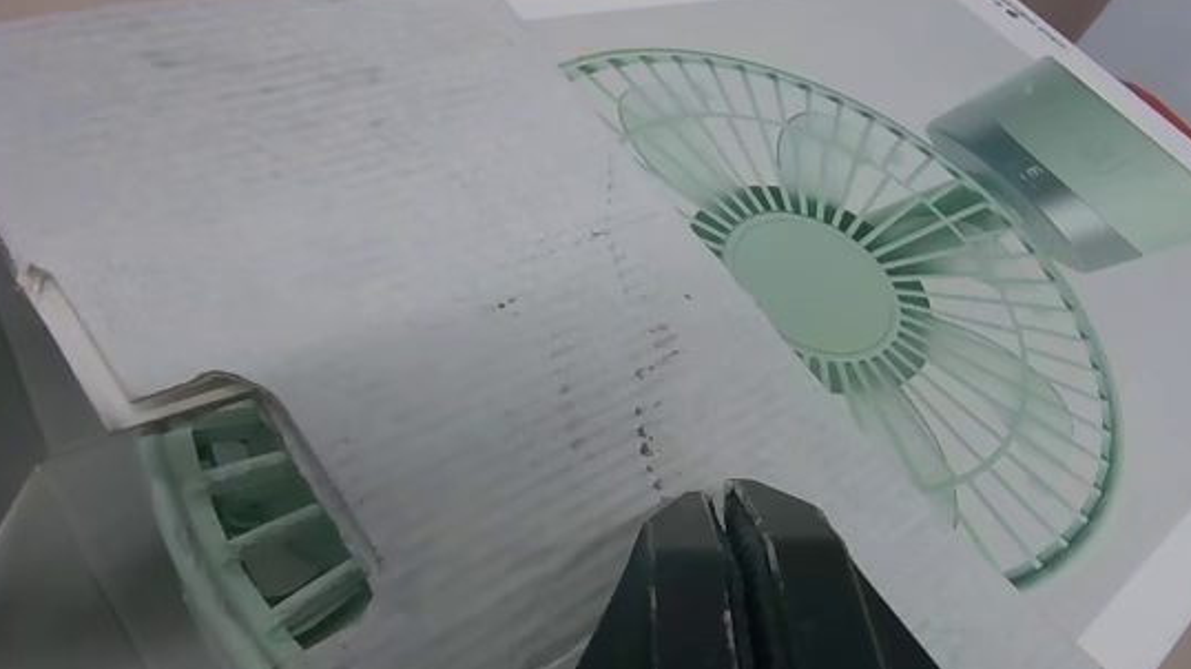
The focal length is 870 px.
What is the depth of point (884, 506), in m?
0.117
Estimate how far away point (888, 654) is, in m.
0.069
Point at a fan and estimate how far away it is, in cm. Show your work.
Location: (884, 264)
Edge pixels: (693, 51), (1104, 503)
Apparent size = √((1104 - 693)² + (503 - 51)²) = 611 px
Actual size ≈ 10.9 cm
Depth = focal length × actual size / apparent size = 870 × 10.9 / 611 = 15.5 cm
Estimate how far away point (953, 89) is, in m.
0.190
